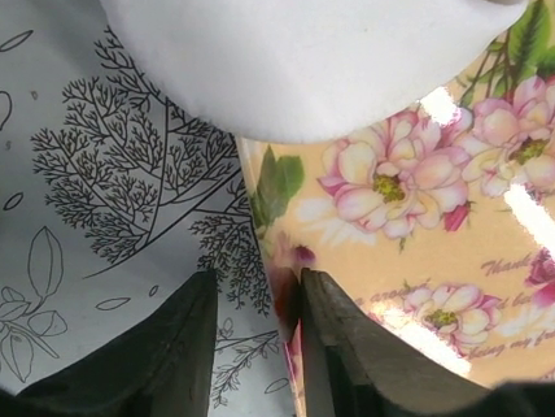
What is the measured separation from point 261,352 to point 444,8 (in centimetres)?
10.7

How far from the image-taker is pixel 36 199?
0.129 m

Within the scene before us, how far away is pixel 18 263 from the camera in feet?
0.446

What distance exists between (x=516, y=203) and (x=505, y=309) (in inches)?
1.49

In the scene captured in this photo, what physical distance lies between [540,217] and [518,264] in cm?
1.6

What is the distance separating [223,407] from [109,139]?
0.093 m

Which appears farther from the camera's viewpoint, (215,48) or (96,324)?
(96,324)

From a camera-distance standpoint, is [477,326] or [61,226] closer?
[61,226]

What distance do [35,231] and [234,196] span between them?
49 mm

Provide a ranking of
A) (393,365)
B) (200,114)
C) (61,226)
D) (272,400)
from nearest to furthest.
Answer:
(393,365)
(200,114)
(61,226)
(272,400)

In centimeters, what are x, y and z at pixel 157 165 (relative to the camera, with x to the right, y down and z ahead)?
(-2.8, -1.0, 13.2)

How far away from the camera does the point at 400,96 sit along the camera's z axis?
11.5 cm

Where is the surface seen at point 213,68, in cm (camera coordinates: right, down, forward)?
(-1.1, -2.4, 9.6)

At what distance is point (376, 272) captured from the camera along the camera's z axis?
0.155 meters

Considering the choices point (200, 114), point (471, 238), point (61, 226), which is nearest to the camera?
point (200, 114)

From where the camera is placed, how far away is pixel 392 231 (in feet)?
0.492

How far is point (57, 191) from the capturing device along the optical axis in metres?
0.130

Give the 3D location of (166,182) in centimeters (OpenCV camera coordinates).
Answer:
(-2.7, -0.6, 13.4)

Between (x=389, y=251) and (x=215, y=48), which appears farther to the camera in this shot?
(x=389, y=251)

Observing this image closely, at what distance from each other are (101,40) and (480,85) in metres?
0.088

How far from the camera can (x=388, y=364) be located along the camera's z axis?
8.2 cm

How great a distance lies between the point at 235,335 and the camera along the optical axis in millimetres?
161

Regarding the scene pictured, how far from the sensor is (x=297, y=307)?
0.153 metres
